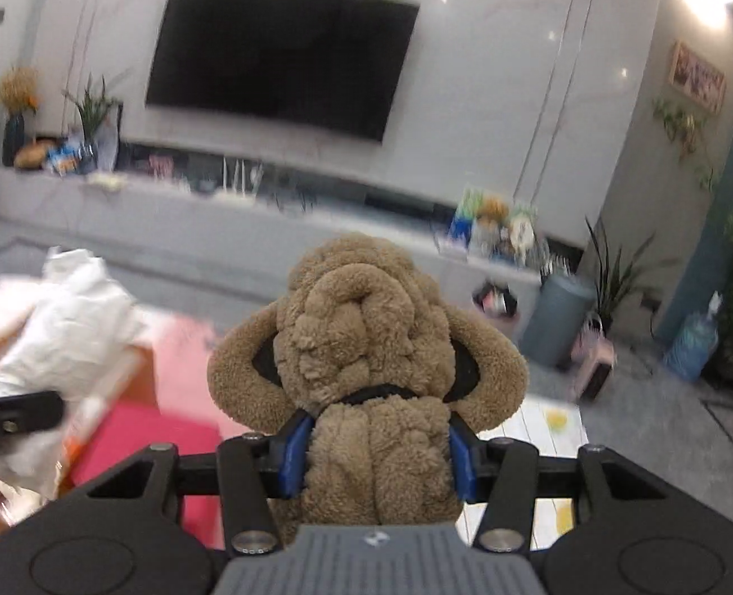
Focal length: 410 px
Does the camera see the spot at (653, 215) at a greater distance than the spot at (329, 345)? Yes or no?
Answer: yes
is the spot at (615, 289) further away than 350cm from cam
Yes or no?
Answer: no
Find the distance between the spot at (440, 50) and the camera. No need to be exact.
Answer: approx. 167cm
I'd like the distance from the camera to the spot at (621, 61). No need to be exact.
Answer: approx. 160cm
How far is the spot at (634, 460) from me, looking through this camera? No need to be exact.
Answer: approx. 129cm
In this picture, how far from the camera is the spot at (680, 70)? No need to be exact.
Answer: approx. 156cm
Measure the straight-line distance from the spot at (653, 215) to the spot at (621, 61). No need to be exact.
Answer: approx. 86cm
